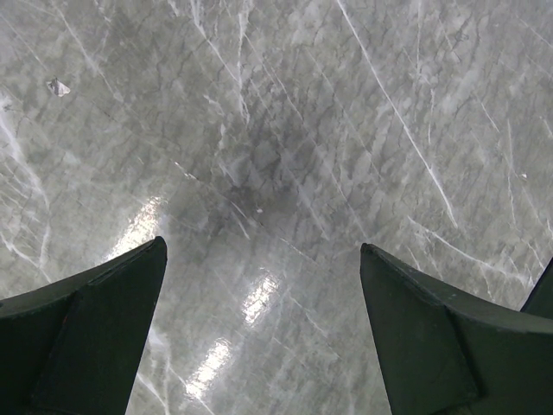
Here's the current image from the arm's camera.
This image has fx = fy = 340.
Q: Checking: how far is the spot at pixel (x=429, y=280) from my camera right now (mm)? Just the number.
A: 99
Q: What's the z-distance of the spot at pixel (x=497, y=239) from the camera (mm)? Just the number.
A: 303
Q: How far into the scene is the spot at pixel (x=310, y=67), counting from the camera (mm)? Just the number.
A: 261
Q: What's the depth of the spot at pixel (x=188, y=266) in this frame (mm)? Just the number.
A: 249
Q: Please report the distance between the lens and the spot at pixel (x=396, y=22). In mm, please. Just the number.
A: 274
